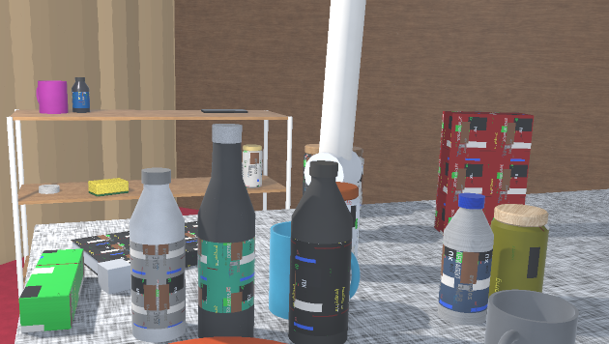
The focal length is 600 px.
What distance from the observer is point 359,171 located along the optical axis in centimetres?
104.3

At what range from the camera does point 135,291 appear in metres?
0.63

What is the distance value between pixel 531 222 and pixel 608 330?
0.498ft

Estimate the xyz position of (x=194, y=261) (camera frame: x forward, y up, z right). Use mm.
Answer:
(882, -131, -161)

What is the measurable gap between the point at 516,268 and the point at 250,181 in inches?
56.80

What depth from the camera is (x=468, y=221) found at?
0.69m

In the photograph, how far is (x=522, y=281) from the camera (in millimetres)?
731

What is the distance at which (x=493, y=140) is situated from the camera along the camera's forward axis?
1.05m

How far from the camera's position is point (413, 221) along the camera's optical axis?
1.17m

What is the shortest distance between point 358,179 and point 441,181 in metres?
0.16

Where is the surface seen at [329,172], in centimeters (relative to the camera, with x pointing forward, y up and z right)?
(61.7, -0.1, 2.5)

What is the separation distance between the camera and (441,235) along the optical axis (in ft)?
3.55

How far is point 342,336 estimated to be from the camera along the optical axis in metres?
0.64
